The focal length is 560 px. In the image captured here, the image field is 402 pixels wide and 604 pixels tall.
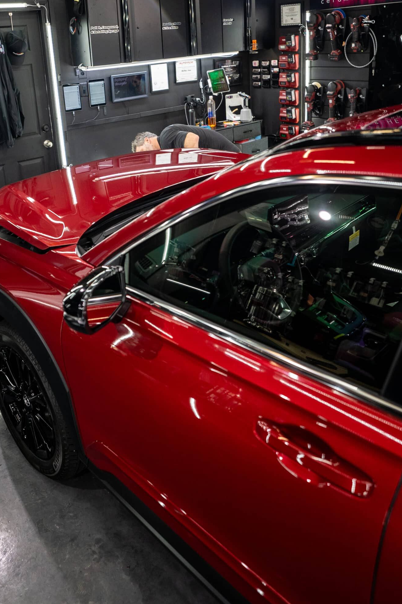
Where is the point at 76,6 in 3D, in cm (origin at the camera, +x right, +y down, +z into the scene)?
(-114, -270, 499)

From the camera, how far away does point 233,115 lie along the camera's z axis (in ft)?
21.9

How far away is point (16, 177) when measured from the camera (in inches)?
203

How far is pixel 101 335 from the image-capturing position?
1.70 meters

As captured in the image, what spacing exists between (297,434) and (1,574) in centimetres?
147

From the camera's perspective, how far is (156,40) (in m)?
5.52

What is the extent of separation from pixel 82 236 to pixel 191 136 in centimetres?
230

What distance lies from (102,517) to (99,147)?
14.1 feet

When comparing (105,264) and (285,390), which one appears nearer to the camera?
(285,390)

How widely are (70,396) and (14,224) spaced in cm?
74

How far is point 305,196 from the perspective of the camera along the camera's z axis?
1801 millimetres

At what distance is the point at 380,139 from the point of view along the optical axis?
116cm

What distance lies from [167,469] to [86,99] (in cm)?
471

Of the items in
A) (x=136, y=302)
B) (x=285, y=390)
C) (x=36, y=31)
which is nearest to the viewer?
(x=285, y=390)

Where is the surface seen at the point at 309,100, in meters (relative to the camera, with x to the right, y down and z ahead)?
(1.19, -2.20, 6.05)

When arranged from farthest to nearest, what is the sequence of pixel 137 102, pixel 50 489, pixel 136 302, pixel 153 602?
pixel 137 102, pixel 50 489, pixel 153 602, pixel 136 302

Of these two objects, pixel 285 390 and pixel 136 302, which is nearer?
pixel 285 390

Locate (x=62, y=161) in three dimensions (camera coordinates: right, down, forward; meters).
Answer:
(-1.37, -1.39, 5.48)

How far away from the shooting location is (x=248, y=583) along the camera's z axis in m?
1.42

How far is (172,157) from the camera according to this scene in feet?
9.67

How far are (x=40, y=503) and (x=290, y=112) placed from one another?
17.8 ft

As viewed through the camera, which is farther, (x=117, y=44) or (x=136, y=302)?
(x=117, y=44)

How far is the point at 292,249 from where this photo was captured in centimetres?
166
